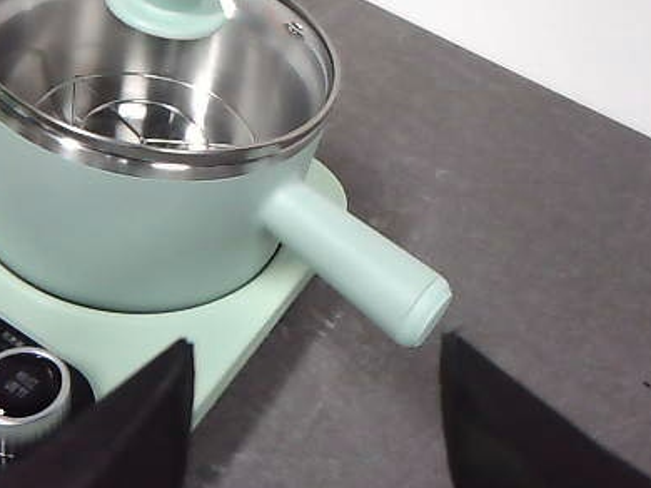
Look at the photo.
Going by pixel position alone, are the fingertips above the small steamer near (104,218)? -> No.
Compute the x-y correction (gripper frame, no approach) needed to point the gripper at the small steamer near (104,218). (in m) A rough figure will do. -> Go 0.08 metres to the left and 0.04 metres down.
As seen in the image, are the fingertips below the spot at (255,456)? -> No.
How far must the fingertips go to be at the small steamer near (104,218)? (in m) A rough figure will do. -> I'd put it at 0.18 metres.
